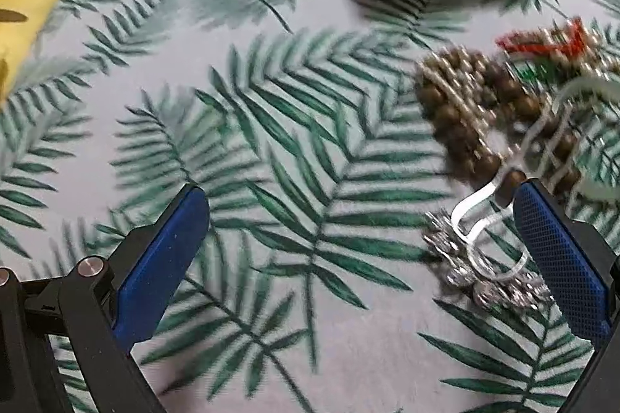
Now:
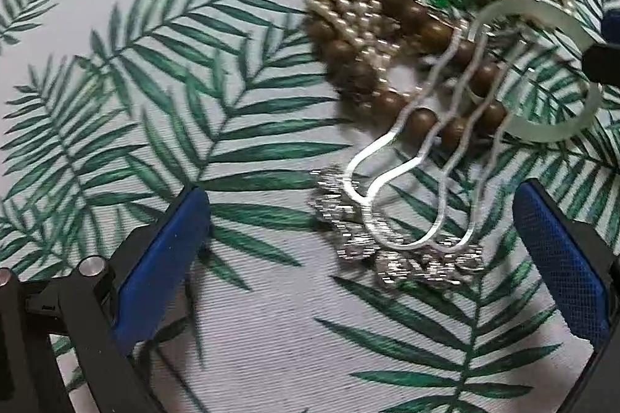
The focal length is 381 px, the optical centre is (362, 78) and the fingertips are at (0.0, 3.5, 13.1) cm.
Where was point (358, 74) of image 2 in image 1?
[463, 136]
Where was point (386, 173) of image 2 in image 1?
[482, 219]
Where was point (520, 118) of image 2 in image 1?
[588, 180]
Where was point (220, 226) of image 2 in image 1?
[342, 254]
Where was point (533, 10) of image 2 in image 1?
[604, 87]
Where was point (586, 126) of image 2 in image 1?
out of view
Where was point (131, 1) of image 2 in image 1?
[248, 45]
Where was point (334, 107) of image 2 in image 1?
[442, 162]
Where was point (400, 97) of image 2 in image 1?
[497, 158]
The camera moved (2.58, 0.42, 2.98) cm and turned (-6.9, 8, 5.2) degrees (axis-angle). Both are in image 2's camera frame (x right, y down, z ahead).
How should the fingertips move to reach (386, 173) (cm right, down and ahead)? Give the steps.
Match in image 1: (482, 219)
Lens distortion: too large to triangulate
Estimated depth ≈ 13.3 cm
Right of the camera = (x - centre x) × depth / focal length = (386 - 362) × 13.3 / 381 = 0.8 cm
Down from the camera = (y - centre y) × depth / focal length = (173 - 78) × 13.3 / 381 = 3.3 cm
Offset = (right, down, depth) - fingertips = (0.8, 3.3, 13.3) - (0.0, 3.5, 13.1) = (0.8, -0.2, 0.2) cm
If I closed now, would that point be between the fingertips? yes
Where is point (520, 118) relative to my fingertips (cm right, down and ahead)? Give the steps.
Match in image 1: (588, 180)
Lens distortion: too large to triangulate
Estimated depth ≈ 14.2 cm
Right of the camera ≈ 6.3 cm
Down from the camera ≈ 1.6 cm
Offset = (right, down, depth) - fingertips = (6.3, 1.6, 14.2) - (0.0, 3.5, 13.1) = (6.3, -1.9, 1.1) cm
If I closed now, would that point be between the fingertips? no
